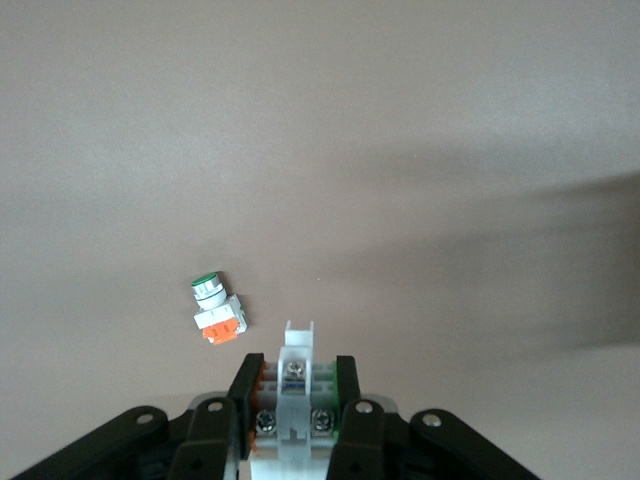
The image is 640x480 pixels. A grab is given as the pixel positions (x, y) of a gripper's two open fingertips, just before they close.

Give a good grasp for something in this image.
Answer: [[191, 314], [246, 294]]

